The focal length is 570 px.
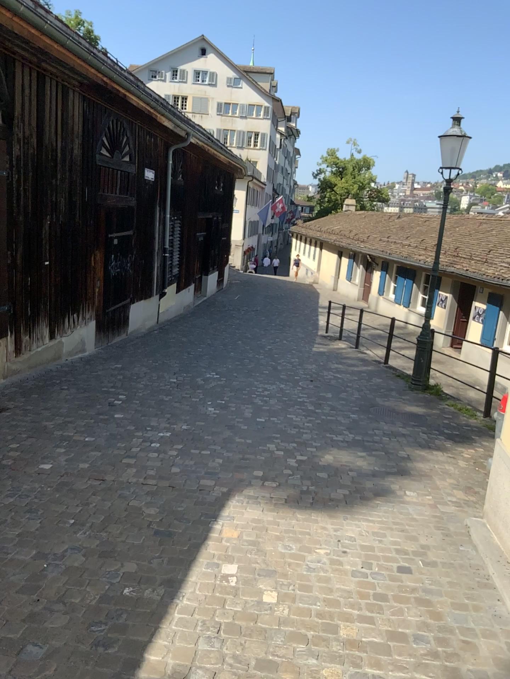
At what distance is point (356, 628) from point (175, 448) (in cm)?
272

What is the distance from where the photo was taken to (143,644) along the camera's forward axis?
2.37 m

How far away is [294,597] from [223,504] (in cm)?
118

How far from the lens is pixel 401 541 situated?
348 centimetres

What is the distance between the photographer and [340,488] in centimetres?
435

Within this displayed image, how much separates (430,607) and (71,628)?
1670 mm

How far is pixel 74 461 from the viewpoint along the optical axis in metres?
4.48

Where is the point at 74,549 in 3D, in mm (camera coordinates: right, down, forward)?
(-997, 1163, 3119)

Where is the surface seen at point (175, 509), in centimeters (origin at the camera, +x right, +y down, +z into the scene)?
(-53, 113, 373)

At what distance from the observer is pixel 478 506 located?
13.9 ft

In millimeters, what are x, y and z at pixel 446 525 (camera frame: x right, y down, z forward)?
(1276, 1261, 3814)

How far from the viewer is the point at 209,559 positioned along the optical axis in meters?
3.09

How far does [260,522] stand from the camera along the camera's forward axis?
11.8 feet

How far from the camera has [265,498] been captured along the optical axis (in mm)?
4023

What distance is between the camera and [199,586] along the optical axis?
2.83 meters
